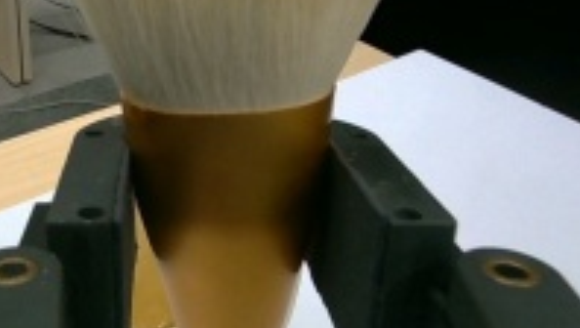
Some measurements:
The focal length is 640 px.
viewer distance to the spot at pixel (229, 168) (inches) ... 3
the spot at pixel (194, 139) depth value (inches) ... 3
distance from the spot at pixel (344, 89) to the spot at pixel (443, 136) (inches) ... 4
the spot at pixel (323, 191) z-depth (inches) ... 4
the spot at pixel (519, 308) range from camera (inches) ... 3
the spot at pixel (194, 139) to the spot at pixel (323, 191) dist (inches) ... 1
